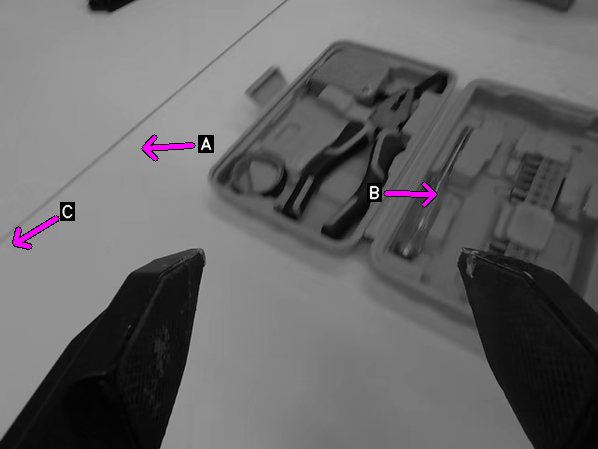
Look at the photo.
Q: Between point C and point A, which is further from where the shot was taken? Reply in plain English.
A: Point A is the farther one.
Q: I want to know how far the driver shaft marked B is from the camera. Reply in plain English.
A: The driver shaft marked B sits about 250 millimetres away.
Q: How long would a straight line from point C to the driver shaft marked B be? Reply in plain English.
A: My estimate is 302 millimetres.
